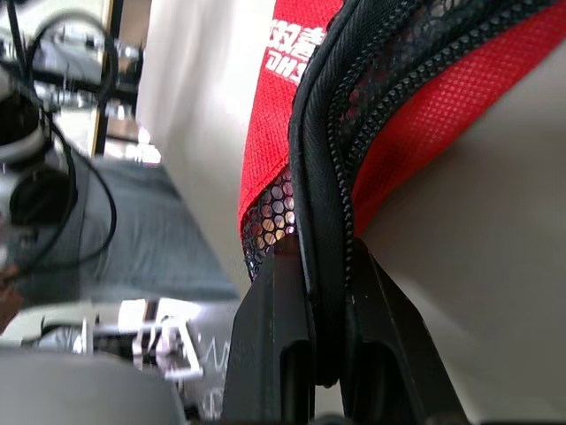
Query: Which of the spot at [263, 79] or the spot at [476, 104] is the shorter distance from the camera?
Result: the spot at [476, 104]
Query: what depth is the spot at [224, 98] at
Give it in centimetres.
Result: 25.3 cm
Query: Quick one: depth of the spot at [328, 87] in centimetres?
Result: 7.3 cm
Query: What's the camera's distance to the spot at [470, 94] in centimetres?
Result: 8.1 cm
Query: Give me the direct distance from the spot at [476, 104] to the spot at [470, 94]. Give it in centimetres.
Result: 0.3 cm
